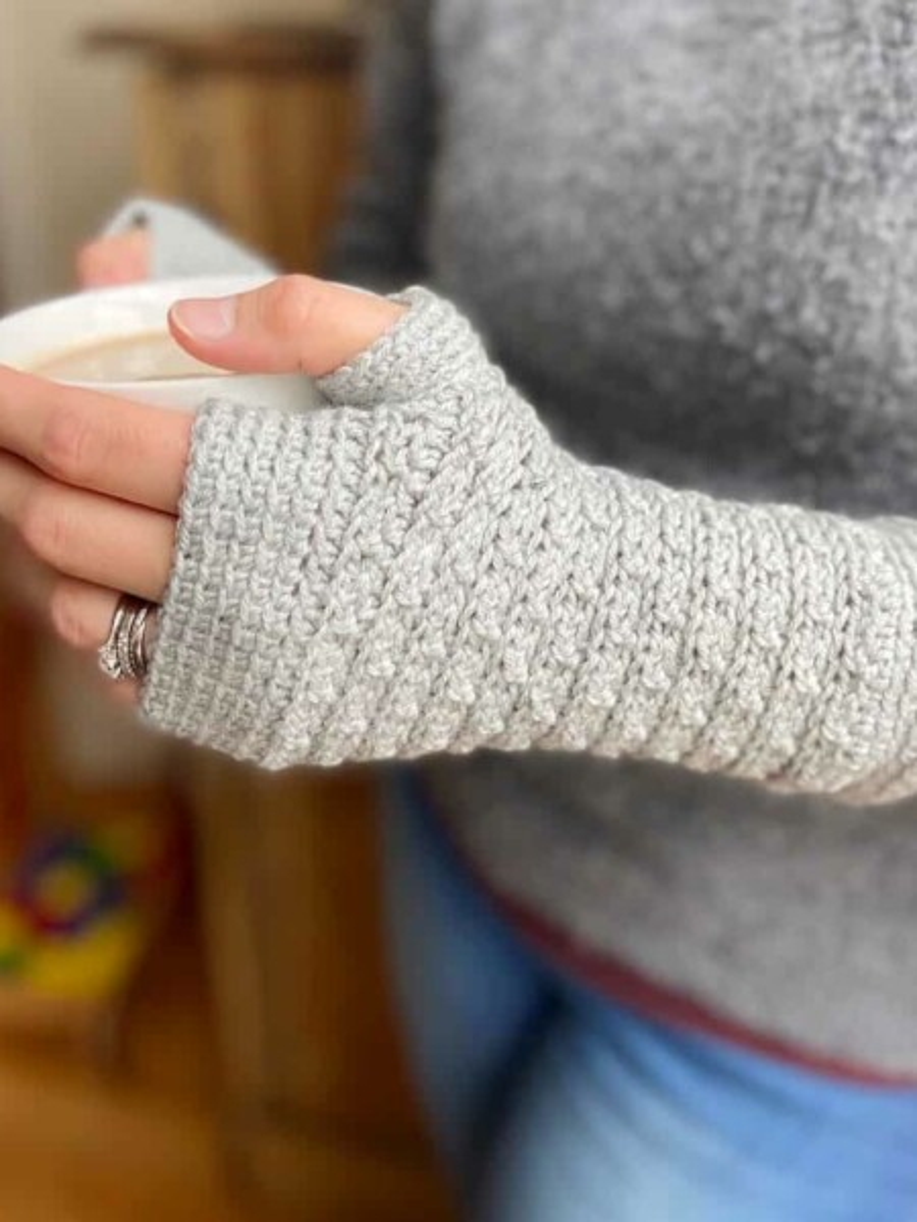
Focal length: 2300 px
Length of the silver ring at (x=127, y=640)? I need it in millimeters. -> 19 millimeters.
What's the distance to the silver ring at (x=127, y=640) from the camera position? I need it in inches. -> Somewhere near 20.7 inches.
